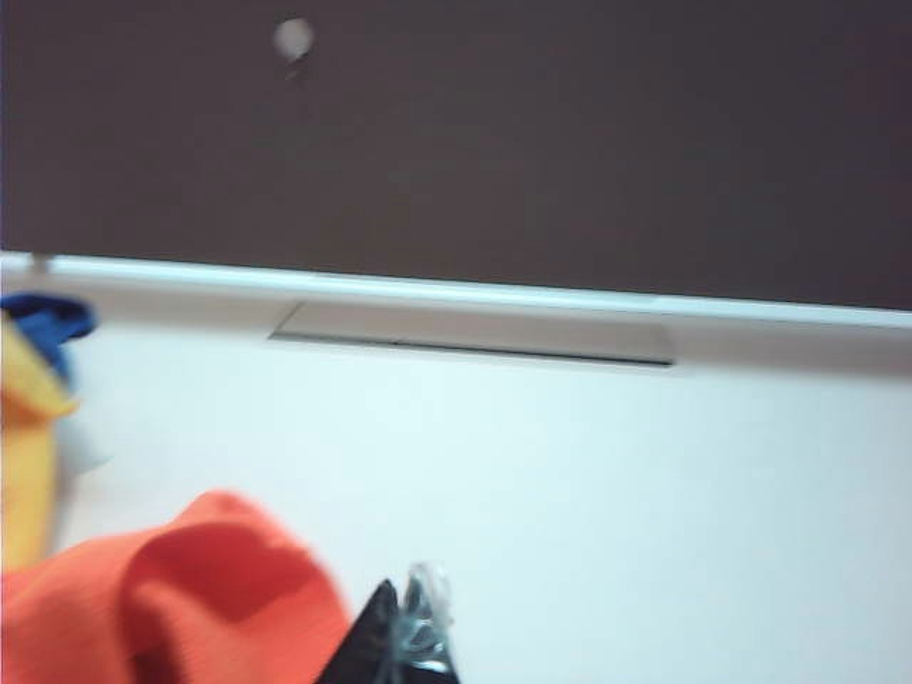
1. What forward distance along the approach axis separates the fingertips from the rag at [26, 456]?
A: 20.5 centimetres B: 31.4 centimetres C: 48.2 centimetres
A
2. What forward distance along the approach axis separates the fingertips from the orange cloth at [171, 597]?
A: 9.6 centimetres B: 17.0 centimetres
A
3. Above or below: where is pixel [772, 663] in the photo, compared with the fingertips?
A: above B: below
B
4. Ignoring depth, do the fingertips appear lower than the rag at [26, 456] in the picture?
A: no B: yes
B
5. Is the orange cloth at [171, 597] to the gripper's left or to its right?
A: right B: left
B
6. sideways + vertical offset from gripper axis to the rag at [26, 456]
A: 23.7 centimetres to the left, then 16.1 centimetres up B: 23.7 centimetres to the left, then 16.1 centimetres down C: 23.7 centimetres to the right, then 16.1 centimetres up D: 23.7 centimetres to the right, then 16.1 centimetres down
B
